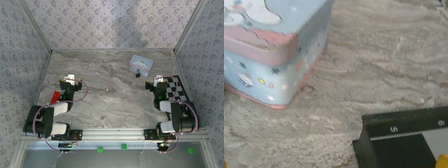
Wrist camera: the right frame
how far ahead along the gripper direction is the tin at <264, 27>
Around 0.100 m.

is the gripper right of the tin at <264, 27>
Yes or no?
Yes.

